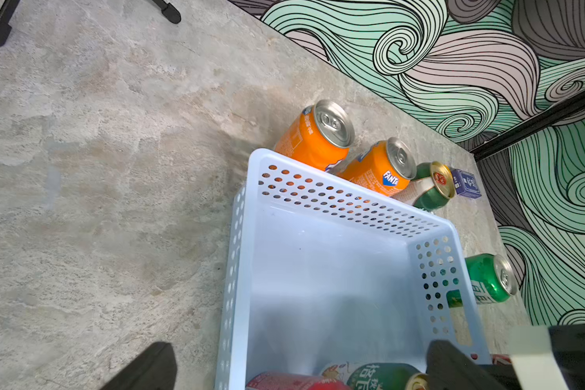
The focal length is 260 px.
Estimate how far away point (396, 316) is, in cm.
37.9
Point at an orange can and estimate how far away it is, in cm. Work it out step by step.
Position in the image: (316, 140)
Edge pixels: (302, 161), (343, 110)
Size in the image = √((343 − 302)² + (161 − 110)²) = 65 px
True size ≈ 6.9 cm
Depth = focal length × true size / size in the image = 260 × 6.9 / 65 = 27.6 cm
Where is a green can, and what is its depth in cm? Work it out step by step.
Position in the image: (428, 193)
Edge pixels: (414, 206), (447, 166)
Size in the image = √((447 − 414)² + (206 − 166)²) = 52 px
True size ≈ 7.3 cm
Depth = focal length × true size / size in the image = 260 × 7.3 / 52 = 36.5 cm
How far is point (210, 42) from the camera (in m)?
0.373
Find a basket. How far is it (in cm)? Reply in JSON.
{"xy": [342, 261], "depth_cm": 35.8}
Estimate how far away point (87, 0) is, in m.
0.291
